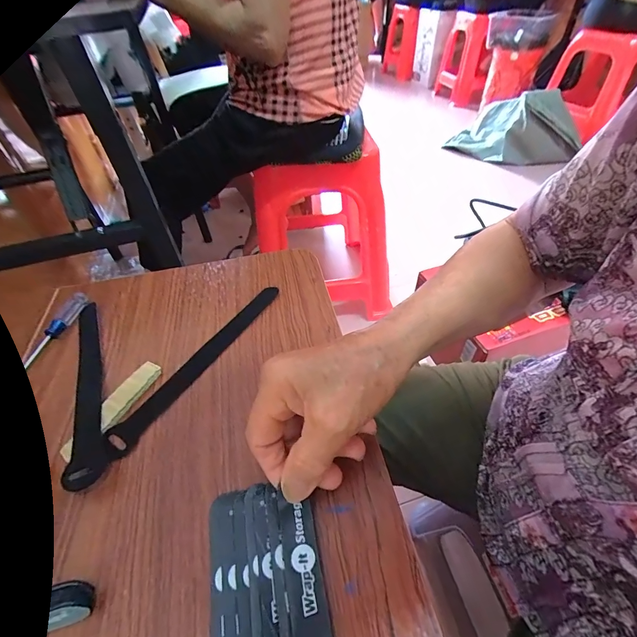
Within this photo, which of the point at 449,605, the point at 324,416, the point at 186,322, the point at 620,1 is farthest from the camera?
the point at 620,1

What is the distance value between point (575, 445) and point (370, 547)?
14.3 cm

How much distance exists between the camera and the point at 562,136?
1.490 meters

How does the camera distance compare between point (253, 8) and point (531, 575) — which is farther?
point (253, 8)

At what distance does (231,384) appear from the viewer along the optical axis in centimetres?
27.9

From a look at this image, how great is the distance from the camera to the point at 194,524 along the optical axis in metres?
0.214

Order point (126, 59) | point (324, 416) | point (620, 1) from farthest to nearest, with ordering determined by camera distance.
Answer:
point (620, 1)
point (126, 59)
point (324, 416)

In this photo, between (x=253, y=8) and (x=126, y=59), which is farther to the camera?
(x=126, y=59)

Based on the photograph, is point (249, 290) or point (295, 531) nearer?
point (295, 531)

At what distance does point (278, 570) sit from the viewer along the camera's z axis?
0.617 feet

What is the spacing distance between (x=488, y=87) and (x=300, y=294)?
2399mm

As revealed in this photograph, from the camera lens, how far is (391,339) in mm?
202

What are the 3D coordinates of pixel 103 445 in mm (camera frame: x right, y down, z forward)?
(-156, 92, 249)

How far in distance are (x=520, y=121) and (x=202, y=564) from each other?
1992mm

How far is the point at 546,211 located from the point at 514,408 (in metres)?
0.175

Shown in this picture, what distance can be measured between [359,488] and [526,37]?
8.499ft

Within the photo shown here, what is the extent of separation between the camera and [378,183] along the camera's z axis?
31.84 inches

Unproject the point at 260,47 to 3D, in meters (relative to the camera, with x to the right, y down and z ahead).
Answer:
(-0.092, -0.430, 0.543)

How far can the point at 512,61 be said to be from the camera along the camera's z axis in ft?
6.284

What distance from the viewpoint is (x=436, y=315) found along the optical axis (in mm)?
224

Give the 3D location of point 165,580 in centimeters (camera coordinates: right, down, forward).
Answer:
(-8.7, 15.0, 19.6)

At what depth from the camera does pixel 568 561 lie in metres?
0.219

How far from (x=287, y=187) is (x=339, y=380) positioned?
66.0cm
